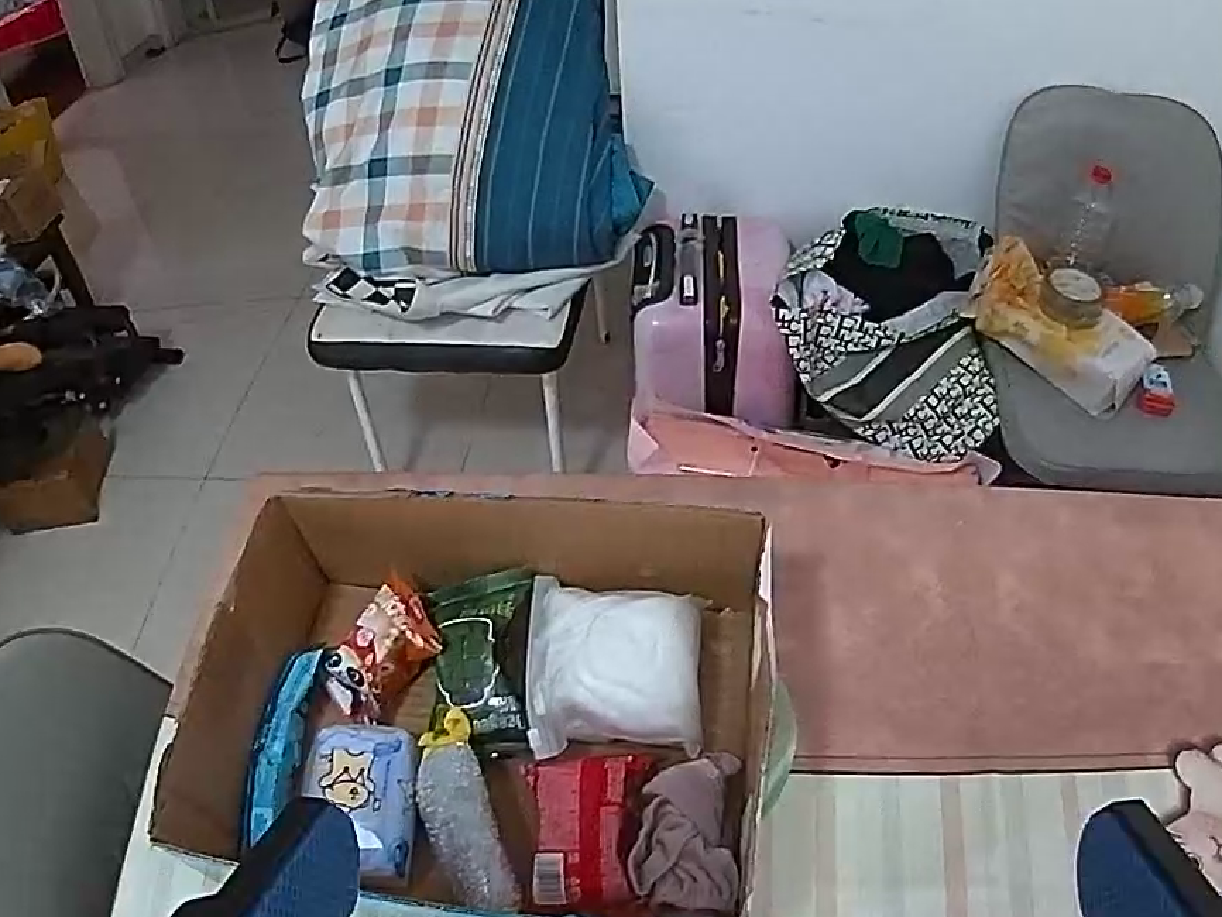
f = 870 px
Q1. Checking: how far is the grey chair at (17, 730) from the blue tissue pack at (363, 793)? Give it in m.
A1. about 0.273 meters

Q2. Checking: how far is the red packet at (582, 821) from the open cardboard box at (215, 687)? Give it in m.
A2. about 0.244 meters

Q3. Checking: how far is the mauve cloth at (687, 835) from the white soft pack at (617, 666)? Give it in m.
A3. about 0.113 meters

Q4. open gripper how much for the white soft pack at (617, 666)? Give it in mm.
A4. about 108 millimeters

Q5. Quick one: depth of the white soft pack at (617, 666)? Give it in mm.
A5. about 517 millimeters

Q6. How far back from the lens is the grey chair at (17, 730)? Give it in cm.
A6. about 45.6 centimeters

